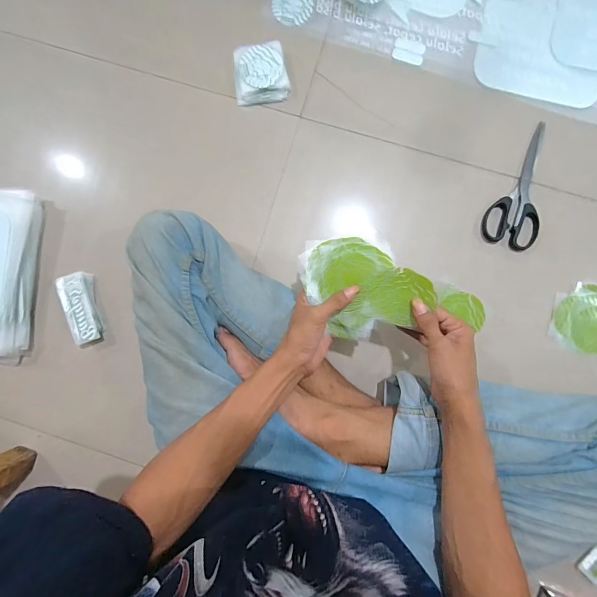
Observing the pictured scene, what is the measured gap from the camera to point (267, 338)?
0.435 meters

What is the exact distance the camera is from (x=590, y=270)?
50.4 centimetres

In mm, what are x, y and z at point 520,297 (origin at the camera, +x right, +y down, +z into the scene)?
(341, -1, 513)

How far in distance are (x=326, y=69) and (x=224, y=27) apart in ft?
0.652

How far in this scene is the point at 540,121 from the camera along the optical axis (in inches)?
20.79

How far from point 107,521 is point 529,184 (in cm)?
67.3

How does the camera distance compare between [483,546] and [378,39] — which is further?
[378,39]

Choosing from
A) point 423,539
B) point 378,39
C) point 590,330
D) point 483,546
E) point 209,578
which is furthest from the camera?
point 378,39

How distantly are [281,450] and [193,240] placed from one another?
11.10 inches

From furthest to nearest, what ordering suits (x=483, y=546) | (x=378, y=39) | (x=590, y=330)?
1. (x=378, y=39)
2. (x=590, y=330)
3. (x=483, y=546)

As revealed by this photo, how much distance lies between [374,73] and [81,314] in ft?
1.968

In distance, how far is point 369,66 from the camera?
54.6 centimetres

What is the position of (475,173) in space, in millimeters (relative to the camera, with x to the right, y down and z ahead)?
(277, -195, 521)

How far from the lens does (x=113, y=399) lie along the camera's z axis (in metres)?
0.523

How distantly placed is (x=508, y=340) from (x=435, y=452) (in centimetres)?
22.7

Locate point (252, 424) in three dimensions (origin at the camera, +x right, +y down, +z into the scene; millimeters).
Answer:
(-53, 143, 380)

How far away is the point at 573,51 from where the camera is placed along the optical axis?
1.778 feet

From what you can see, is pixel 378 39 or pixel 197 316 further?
pixel 378 39

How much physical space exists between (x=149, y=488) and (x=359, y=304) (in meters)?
0.301

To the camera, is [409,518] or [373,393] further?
[373,393]

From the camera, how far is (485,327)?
0.508m

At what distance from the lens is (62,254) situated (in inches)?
21.29

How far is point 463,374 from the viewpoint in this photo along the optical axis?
0.364 meters
